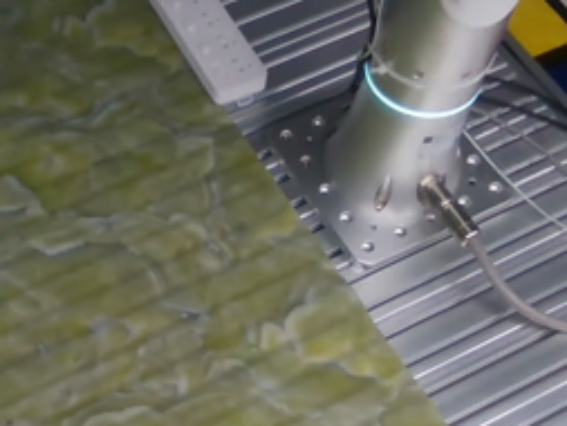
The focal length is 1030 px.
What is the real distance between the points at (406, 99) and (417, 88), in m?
0.021
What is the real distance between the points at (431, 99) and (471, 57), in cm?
6.2
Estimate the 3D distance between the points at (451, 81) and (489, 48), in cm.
4.7
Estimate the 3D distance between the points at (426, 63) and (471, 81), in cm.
6.3
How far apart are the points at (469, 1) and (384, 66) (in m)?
0.133
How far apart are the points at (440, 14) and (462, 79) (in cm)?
9.5
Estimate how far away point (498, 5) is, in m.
0.953
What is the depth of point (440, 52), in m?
1.000
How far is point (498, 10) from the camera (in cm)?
96.0
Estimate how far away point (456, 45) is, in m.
0.990
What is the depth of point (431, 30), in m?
0.981
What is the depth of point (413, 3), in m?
0.977
